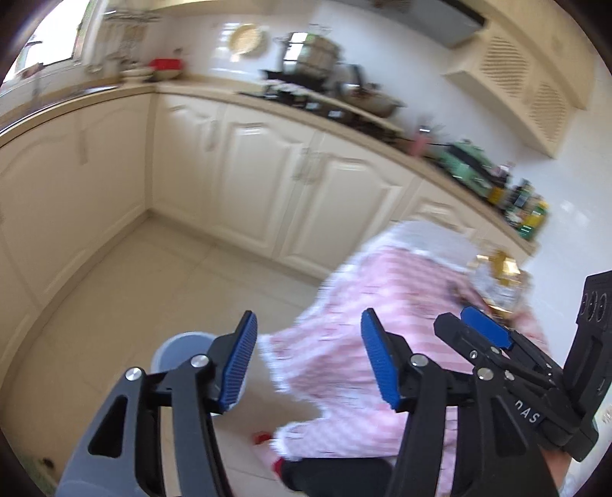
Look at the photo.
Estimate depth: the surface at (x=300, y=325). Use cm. 38.7 cm
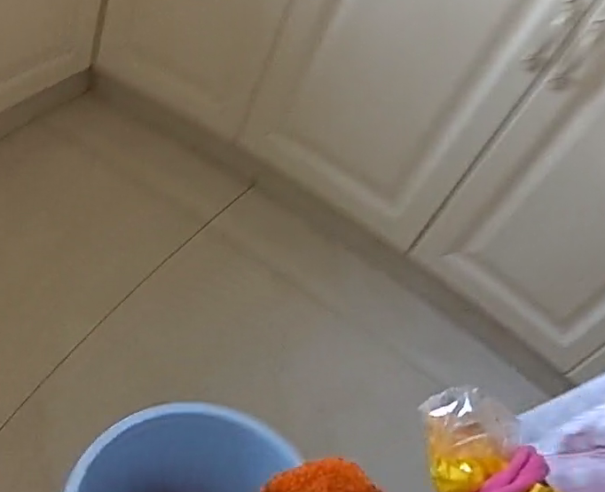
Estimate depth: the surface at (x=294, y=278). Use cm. 102.3 cm
